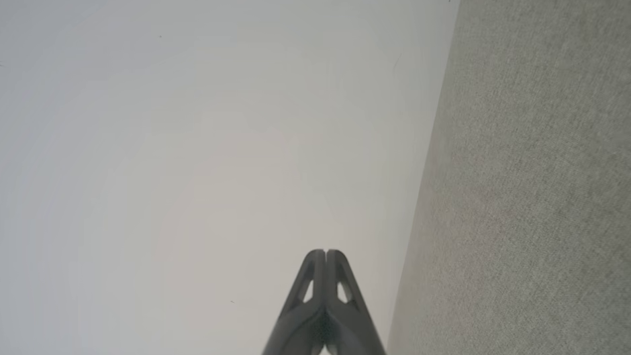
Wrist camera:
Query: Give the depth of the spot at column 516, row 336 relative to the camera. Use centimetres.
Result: 19.0 centimetres
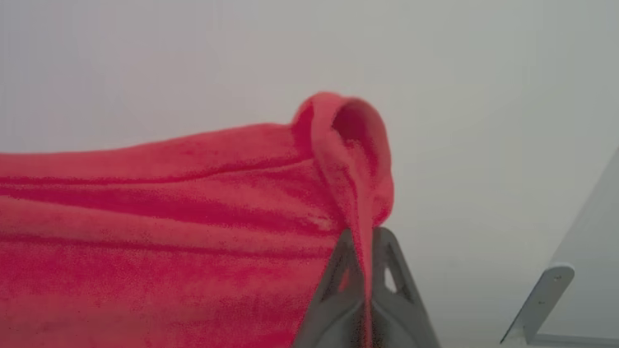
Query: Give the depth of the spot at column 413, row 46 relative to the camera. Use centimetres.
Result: 27.7 centimetres
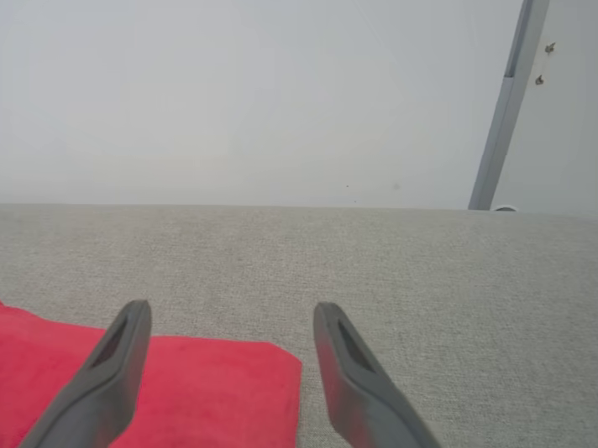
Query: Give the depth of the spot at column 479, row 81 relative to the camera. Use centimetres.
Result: 54.9 centimetres
